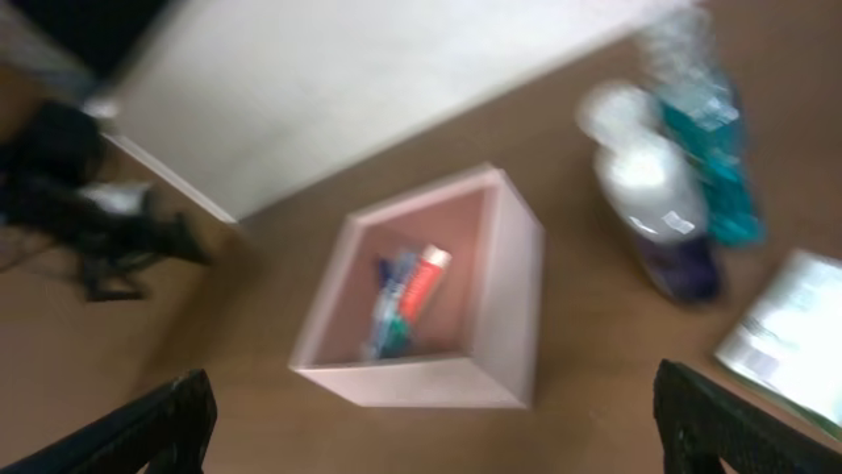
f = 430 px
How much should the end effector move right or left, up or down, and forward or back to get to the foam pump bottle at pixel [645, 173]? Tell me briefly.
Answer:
12.8 cm to the right, 0.4 cm up and 16.2 cm forward.
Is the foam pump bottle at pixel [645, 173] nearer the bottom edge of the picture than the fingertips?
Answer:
No.
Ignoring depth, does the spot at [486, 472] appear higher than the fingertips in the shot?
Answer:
No.
